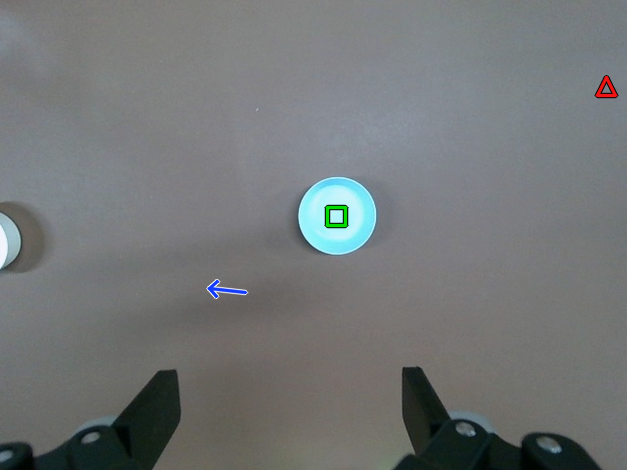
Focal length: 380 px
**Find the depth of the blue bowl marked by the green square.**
0.631 meters

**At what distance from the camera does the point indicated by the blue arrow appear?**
0.650 meters

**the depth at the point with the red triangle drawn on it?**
0.600 meters

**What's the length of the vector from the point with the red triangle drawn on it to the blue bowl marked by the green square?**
0.479 meters

